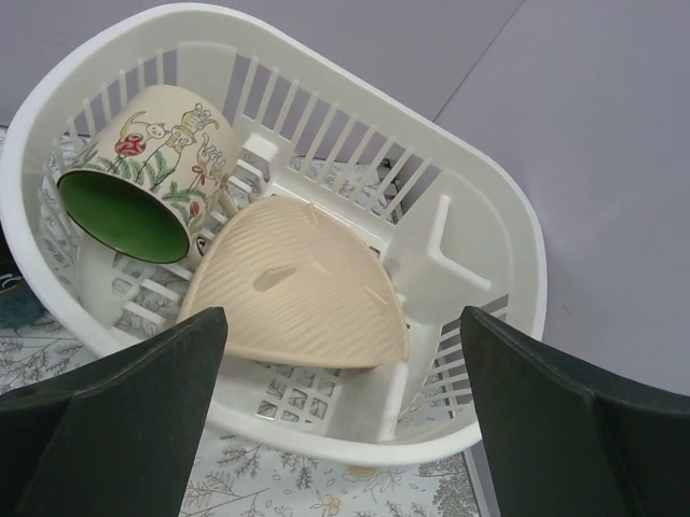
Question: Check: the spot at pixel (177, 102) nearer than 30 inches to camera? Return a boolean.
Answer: true

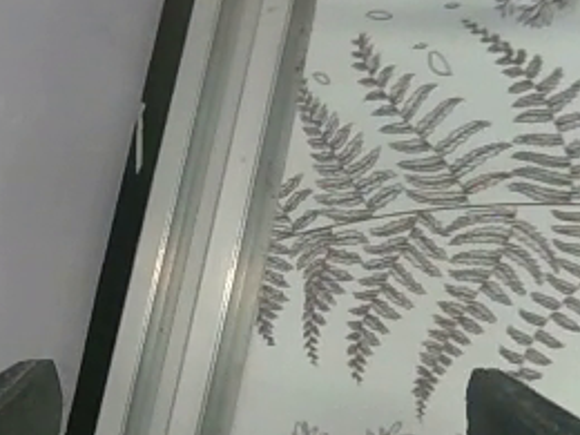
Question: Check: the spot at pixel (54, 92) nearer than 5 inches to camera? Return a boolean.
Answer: false

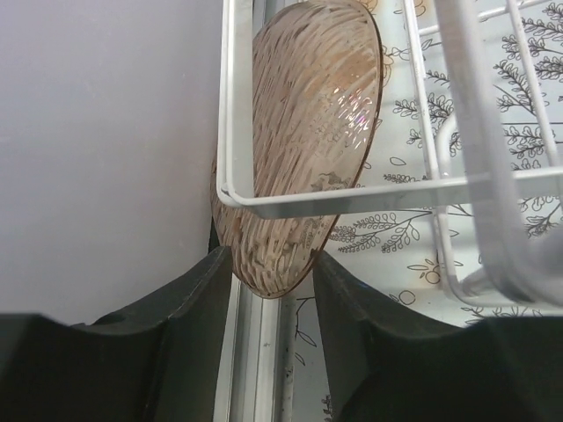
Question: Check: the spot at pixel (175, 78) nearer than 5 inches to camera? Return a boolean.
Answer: false

